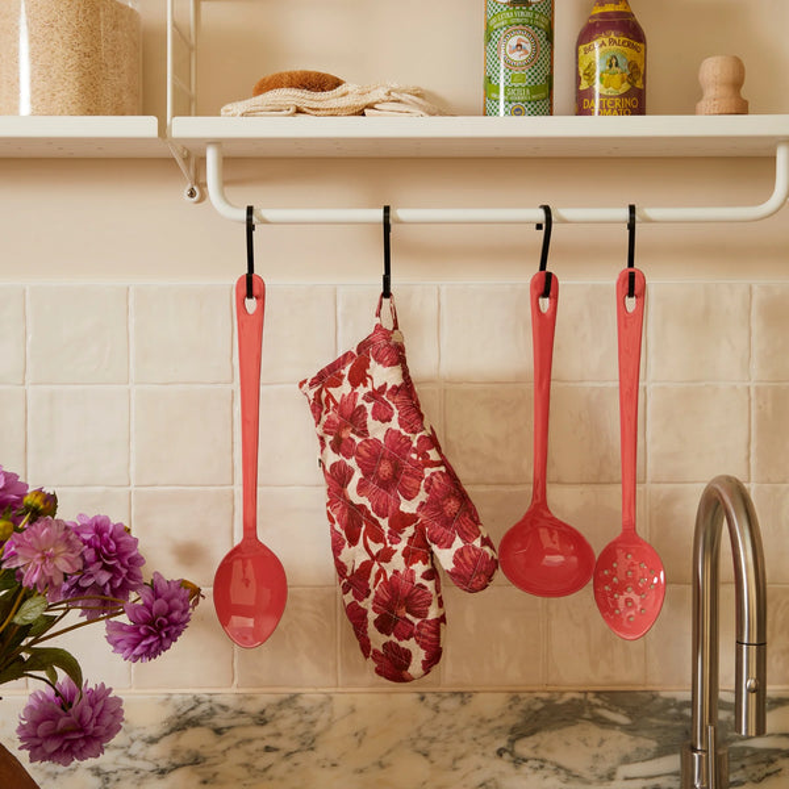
The estimated width of the purple dahlia flower at x=69, y=722 is 0.3 ft.
In the real world, the longest dimension of the floral oven mitt is about 1.2 ft.
The camera sees the beige cloth at a depth of 3.9 ft.
